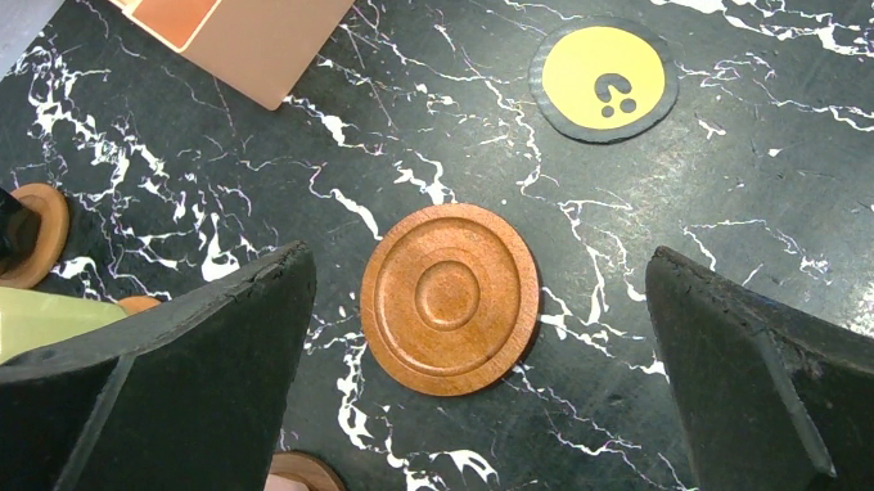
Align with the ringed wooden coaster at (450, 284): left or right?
left

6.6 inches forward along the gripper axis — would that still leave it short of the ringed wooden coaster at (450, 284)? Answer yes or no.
no

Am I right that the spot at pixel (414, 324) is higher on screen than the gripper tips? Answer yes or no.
no

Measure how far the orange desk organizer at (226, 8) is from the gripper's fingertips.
about 10.9 inches

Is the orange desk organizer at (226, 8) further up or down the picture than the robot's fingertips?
up

